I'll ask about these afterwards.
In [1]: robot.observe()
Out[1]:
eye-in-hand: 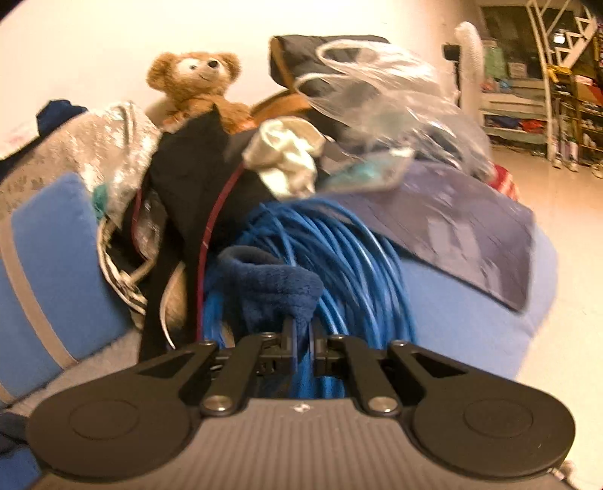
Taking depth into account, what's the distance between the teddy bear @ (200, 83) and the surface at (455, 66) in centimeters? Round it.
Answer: About 145 centimetres, straight-line.
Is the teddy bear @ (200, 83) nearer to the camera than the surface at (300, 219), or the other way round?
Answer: That would be the surface at (300, 219).
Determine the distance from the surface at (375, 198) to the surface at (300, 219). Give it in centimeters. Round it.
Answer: ~9 centimetres
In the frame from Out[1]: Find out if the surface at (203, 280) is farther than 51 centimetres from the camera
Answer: no
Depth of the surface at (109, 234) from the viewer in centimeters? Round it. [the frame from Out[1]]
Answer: I'd say 43 centimetres.
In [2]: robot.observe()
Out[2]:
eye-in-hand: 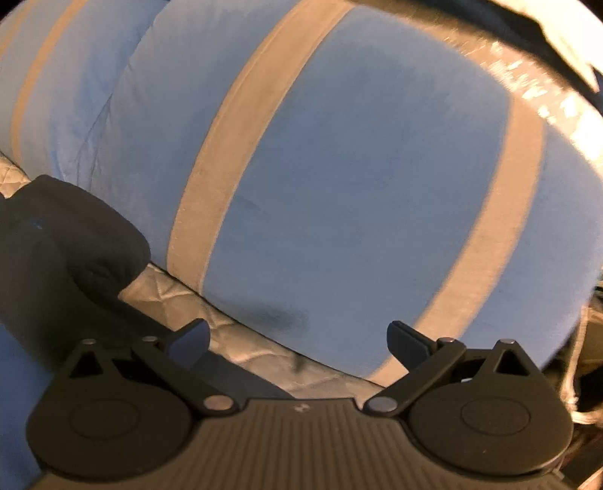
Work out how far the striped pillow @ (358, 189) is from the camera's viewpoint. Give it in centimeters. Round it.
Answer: 18 centimetres or so.
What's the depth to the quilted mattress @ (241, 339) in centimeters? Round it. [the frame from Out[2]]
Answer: Somewhere near 24 centimetres.
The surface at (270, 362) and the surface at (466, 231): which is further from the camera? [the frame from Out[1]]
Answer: The surface at (466, 231), by depth.
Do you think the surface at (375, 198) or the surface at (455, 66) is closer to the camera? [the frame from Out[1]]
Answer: It's the surface at (375, 198).
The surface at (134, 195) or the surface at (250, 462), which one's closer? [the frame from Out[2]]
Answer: The surface at (250, 462) sits closer.
